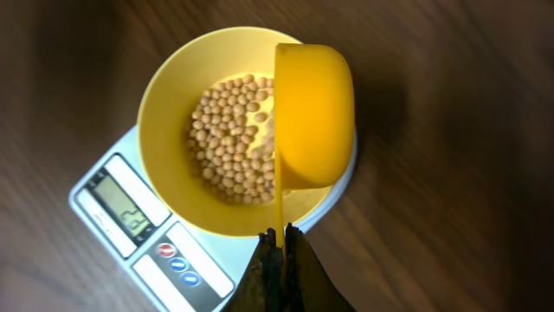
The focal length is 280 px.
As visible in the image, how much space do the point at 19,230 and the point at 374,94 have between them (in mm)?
328

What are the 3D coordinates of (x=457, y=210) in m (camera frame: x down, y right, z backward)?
(0.046, 0.152, -0.231)

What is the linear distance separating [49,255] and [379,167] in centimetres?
29.0

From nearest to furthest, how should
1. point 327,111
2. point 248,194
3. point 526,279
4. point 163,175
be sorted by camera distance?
point 327,111
point 163,175
point 248,194
point 526,279

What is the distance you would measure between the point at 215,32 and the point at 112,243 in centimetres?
18.0

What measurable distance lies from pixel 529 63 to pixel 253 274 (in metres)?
0.30

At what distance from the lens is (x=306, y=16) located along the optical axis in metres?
0.25

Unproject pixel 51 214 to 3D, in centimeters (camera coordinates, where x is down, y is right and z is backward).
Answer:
(5.2, -19.3, -24.1)

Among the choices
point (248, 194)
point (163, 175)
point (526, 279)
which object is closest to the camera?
point (163, 175)

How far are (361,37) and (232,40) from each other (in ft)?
0.44

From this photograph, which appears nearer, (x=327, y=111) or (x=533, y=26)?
(x=327, y=111)

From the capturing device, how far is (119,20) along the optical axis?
0.25 meters

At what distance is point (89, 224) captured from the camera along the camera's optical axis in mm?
224

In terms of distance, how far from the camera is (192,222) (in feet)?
0.50

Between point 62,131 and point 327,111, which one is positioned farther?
point 62,131

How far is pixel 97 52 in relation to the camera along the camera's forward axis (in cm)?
25.2

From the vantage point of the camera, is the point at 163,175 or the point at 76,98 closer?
the point at 163,175

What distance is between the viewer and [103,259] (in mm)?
236

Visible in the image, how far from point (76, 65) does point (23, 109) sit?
0.06 meters

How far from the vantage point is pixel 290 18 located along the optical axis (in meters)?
0.25

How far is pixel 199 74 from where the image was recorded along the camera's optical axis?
180mm

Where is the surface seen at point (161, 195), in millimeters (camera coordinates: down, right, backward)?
(22, -63, -155)

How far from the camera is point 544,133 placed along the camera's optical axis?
0.23 m
